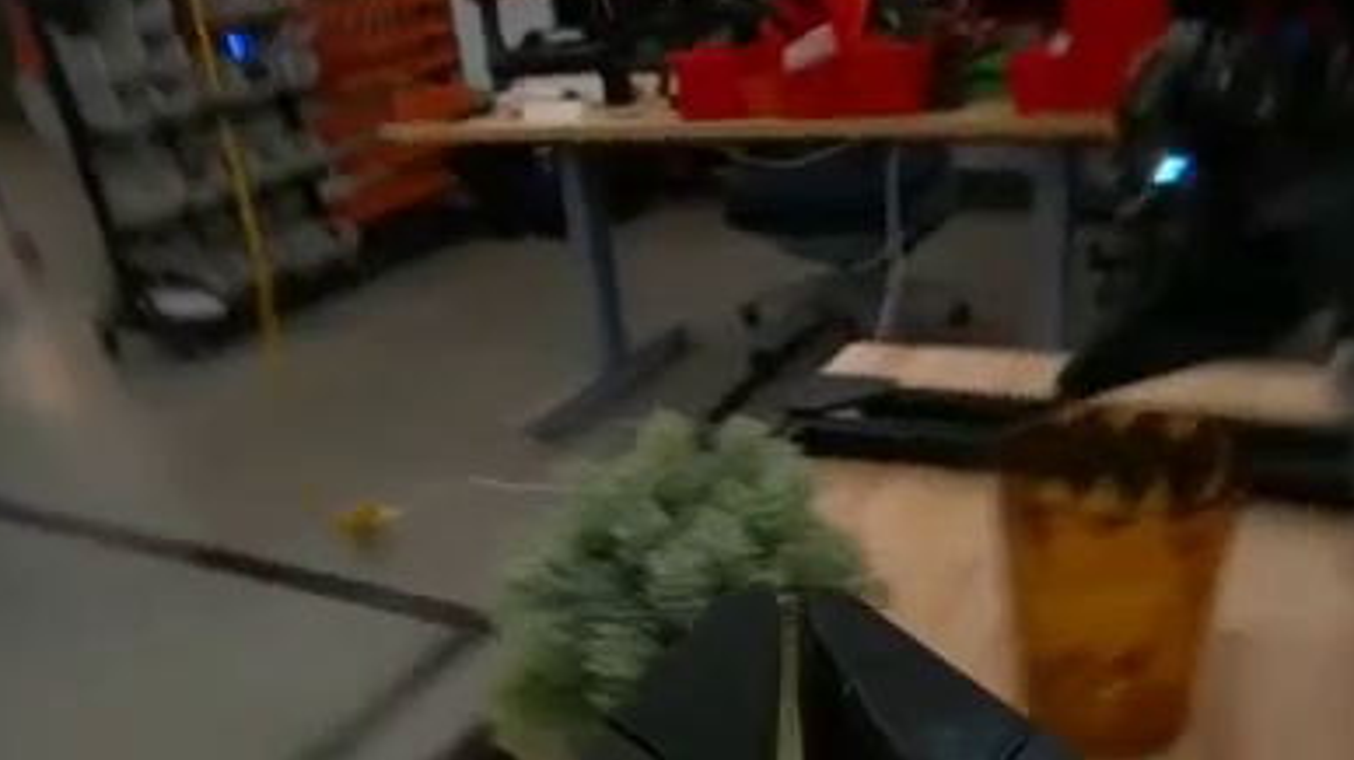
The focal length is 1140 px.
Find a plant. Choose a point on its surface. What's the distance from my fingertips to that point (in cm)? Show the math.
Where the fingertips would meet: pixel (807, 650), depth ~ 11.0 cm
Plant: pixel (680, 527), depth ~ 36.2 cm
Ahead = object depth - fingertip depth = 36.2 - 11.0 = 25.2 cm
Right of the fingertips ~ -1.7 cm
Down from the fingertips ~ 0.5 cm
Straight-line distance = sqrt(ahead**2 + right**2 + down**2) = sqrt(25.2**2 + (-1.7)**2 + 0.5**2) = 25.3 cm
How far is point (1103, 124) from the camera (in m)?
1.758
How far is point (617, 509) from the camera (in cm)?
36.6
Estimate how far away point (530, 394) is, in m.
3.142
